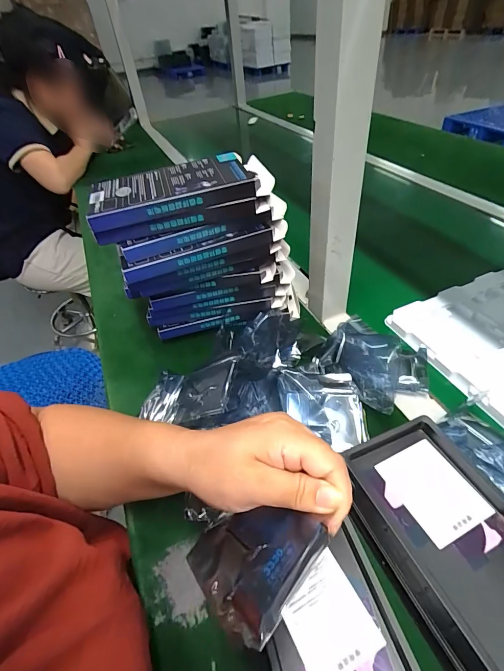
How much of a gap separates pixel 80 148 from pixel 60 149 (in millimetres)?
62

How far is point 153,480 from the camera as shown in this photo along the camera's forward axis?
9.59 inches

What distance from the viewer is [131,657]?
203mm

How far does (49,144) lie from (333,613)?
130.3 centimetres

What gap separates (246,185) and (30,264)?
3.858 ft

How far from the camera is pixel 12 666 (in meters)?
0.164

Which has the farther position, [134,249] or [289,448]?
[134,249]

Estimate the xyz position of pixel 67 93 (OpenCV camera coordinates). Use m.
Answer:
(-0.600, -0.788, 1.112)

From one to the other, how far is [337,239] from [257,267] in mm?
100

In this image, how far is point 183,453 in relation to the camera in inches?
8.85

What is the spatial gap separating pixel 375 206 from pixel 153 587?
696 millimetres

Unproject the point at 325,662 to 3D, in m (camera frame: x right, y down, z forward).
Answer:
(0.050, 0.222, 0.232)

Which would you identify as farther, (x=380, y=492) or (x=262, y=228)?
(x=262, y=228)

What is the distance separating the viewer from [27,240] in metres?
1.211

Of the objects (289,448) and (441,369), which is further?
(441,369)

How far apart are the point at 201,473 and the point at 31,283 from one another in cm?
137.8

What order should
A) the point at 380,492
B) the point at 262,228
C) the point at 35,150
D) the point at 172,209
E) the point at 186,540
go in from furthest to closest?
the point at 35,150 → the point at 262,228 → the point at 172,209 → the point at 186,540 → the point at 380,492

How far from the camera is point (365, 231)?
2.025 feet

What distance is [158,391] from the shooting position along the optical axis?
38.2 centimetres

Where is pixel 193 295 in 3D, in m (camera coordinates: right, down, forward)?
(-0.072, -0.050, 0.426)

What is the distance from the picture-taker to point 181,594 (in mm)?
272

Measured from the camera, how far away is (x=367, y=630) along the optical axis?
241 mm

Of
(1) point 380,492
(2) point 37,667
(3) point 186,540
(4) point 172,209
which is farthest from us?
(4) point 172,209
